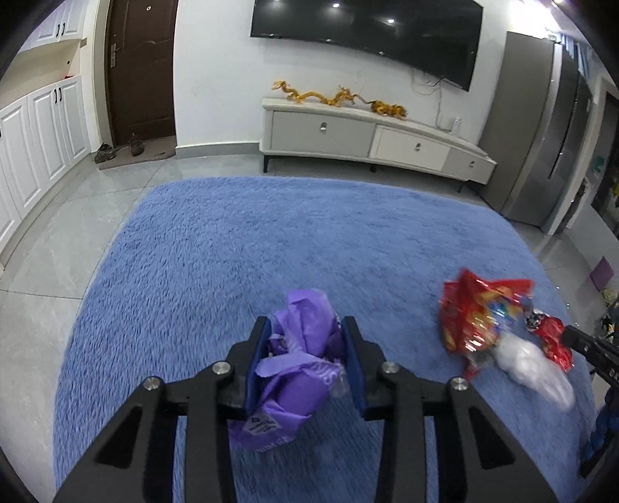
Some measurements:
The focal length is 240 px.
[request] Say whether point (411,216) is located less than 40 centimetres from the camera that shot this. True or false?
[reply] True
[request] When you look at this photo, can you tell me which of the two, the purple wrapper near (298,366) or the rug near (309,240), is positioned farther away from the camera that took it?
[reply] rug
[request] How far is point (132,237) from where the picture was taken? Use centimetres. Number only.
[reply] 18.9
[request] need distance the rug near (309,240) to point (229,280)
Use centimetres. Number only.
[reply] 8.0
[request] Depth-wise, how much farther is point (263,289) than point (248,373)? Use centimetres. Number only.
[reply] 10.0
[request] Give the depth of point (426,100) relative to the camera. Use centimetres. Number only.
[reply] 133.7
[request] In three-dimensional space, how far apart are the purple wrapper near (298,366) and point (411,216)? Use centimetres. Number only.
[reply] 24.8
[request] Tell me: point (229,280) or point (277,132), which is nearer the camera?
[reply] point (229,280)
